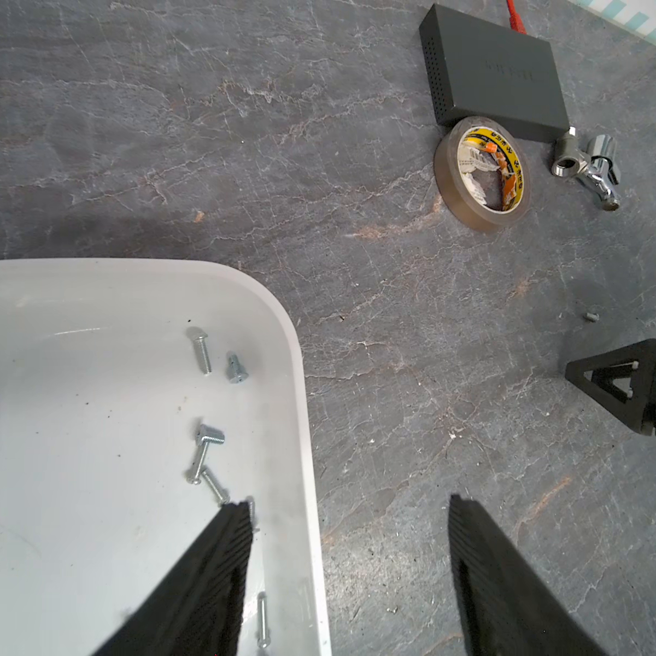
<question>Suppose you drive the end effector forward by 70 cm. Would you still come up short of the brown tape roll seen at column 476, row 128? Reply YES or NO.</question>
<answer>NO</answer>
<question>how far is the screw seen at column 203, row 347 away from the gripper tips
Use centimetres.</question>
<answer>About 15.8 cm</answer>
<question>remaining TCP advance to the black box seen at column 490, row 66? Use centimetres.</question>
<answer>About 35.3 cm</answer>
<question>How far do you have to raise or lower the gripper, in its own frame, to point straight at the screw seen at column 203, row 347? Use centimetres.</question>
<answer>Down 2.7 cm</answer>
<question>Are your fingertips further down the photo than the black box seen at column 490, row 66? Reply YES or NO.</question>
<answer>YES</answer>
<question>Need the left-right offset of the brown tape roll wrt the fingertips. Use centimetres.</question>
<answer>Right 12.1 cm</answer>
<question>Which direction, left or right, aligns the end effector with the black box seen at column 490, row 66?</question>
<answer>Right</answer>
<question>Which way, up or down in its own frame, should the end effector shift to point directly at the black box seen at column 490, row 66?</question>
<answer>Up</answer>
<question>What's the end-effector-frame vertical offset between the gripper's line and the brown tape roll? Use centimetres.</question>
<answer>Up 8.3 cm</answer>
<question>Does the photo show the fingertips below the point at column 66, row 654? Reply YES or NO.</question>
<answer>NO</answer>
